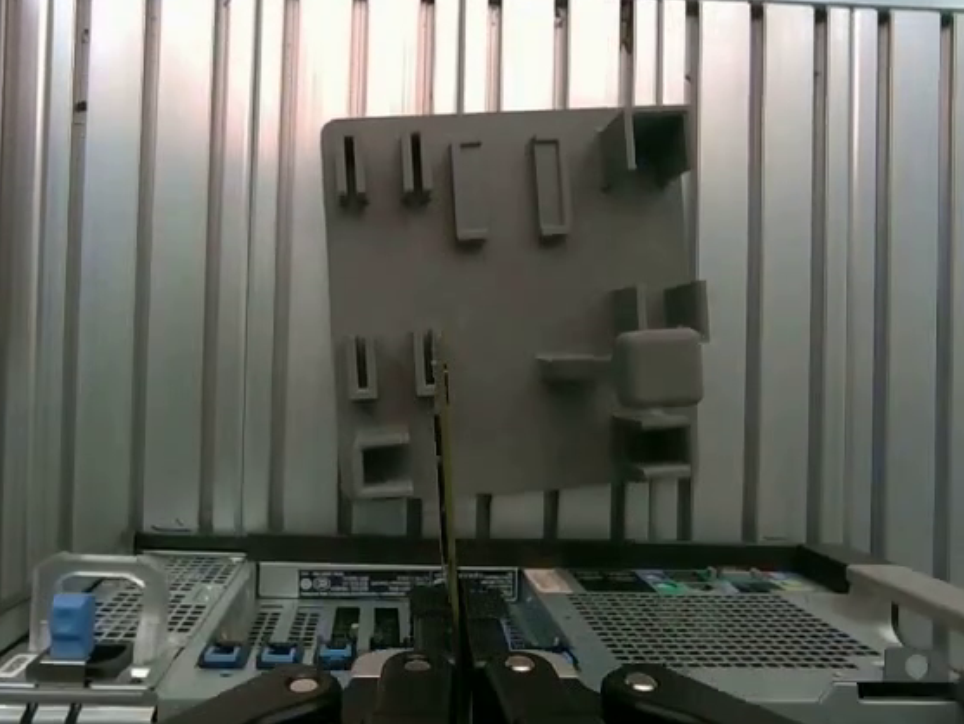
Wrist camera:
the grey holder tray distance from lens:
392 mm
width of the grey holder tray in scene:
201 mm
